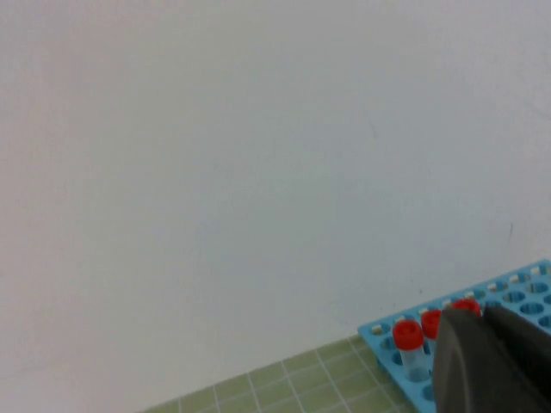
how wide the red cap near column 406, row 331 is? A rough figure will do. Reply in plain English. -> Just about 0.03 m.
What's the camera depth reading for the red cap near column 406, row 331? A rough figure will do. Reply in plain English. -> The camera is 0.56 m from the red cap near column 406, row 331.
